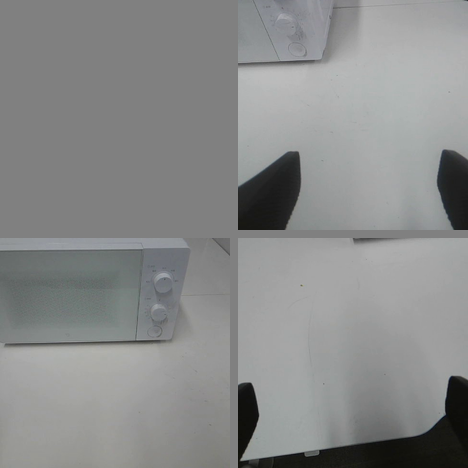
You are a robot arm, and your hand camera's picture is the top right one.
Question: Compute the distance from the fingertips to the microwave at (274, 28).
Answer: 42.6 cm

